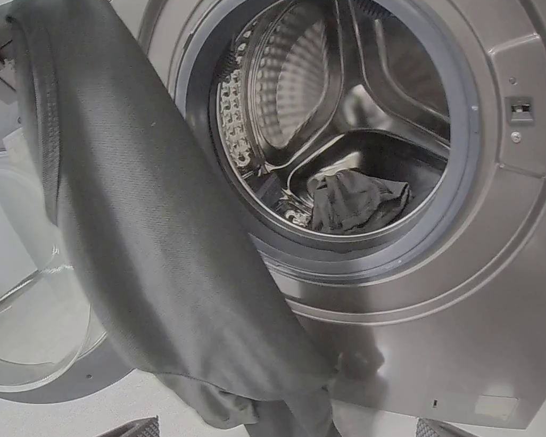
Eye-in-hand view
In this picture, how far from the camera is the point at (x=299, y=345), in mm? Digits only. 239
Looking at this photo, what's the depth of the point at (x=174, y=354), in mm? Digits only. 228
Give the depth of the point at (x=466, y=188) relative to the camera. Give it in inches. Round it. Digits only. 8
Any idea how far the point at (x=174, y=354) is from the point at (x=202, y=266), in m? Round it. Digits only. 0.10
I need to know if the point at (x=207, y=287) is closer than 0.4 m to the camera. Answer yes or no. Yes.
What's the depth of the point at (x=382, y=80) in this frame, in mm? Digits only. 452
